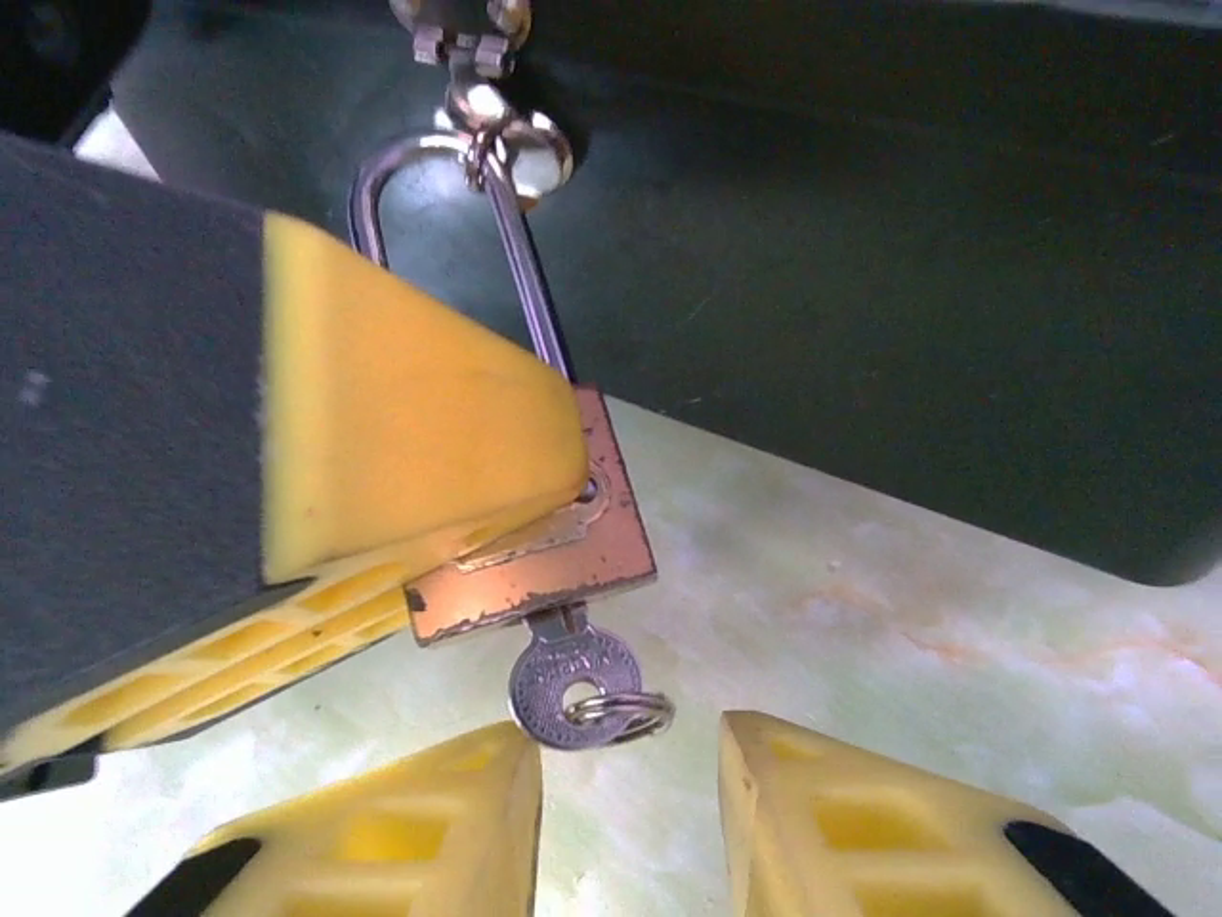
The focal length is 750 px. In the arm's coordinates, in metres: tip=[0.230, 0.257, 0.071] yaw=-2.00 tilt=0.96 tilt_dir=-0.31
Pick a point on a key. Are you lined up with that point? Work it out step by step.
Key: at (568, 684)
Spot straight below the gripper: (630, 750)
Offset right in the image ≈ -0.005 m
Offset up in the image ≈ 0.006 m
Image right, in the arm's axes = (cos(yaw), sin(yaw)) = (cos(-2.00), sin(-2.00)) = (-0.416, -0.909)
Image up, in the arm's axes = (-sin(yaw), cos(yaw)) = (0.909, -0.416)
Move = offset right × image right + offset up × image up = -0.005 × (-0.416, -0.909) + 0.006 × (0.909, -0.416) = (0.008, 0.002) m
Target = tip + move = (0.230, 0.257) + (0.008, 0.002) = (0.238, 0.259) m
Length of the move = √(0.008² + 0.002²) = 0.008 m
Lined up (within 0.02 m)? 0.008 < 0.02, so yes
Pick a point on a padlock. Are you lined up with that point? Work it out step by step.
Padlock: at (541, 549)
Spot straight below the gripper: (630, 750)
Offset right in the image ≈ -0.006 m
Offset up in the image ≈ 0.019 m
Image right, in the arm's axes = (cos(yaw), sin(yaw)) = (cos(-2.00), sin(-2.00)) = (-0.416, -0.909)
Image up, in the arm's axes = (-sin(yaw), cos(yaw)) = (0.909, -0.416)
Move = offset right × image right + offset up × image up = -0.006 × (-0.416, -0.909) + 0.019 × (0.909, -0.416) = (0.020, -0.002) m
Target = tip + move = (0.230, 0.257) + (0.020, -0.002) = (0.250, 0.255) m
Length of the move = √(0.020² + (-0.002)²) = 0.02010 m
Lined up (within 0.02 m)? 0.02010 ≥ 0.02, so no
